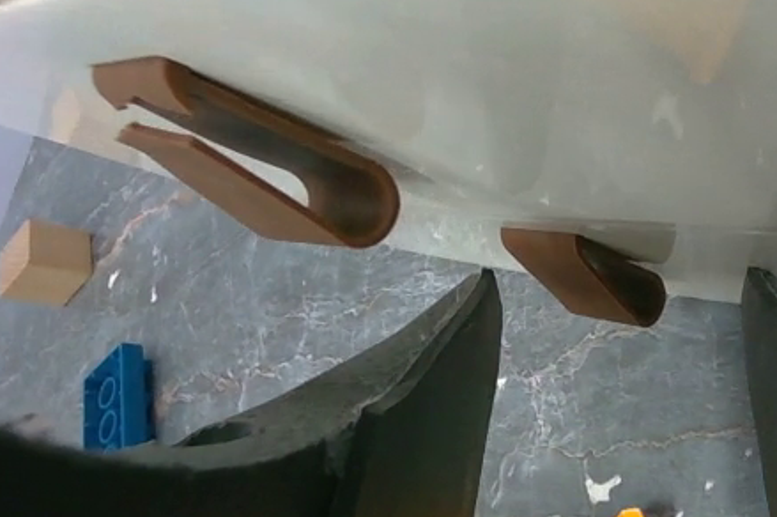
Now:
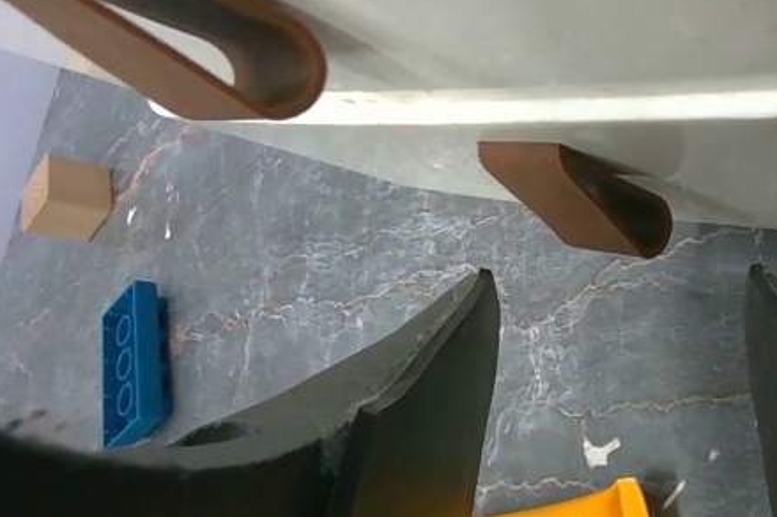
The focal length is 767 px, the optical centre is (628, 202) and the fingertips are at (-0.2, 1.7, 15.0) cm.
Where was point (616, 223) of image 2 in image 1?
[616, 295]
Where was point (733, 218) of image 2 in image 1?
[719, 296]
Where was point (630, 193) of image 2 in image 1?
[631, 272]
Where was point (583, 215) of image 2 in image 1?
[586, 287]
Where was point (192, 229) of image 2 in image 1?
[180, 291]
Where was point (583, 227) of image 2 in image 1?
[585, 297]
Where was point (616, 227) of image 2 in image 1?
[616, 298]
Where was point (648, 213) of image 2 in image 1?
[645, 287]
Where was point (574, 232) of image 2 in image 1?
[576, 300]
